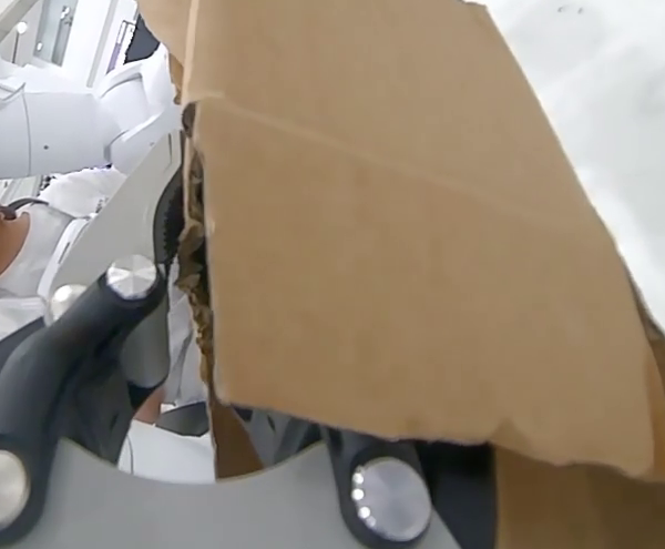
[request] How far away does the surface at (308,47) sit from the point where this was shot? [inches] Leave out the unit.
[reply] 3.4
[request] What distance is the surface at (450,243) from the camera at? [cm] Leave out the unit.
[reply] 8.5
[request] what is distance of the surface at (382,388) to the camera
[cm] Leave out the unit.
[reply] 7.3
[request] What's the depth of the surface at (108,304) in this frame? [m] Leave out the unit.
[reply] 0.079
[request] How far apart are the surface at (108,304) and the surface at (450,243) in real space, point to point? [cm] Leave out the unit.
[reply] 5.2
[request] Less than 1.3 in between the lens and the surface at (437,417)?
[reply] nope
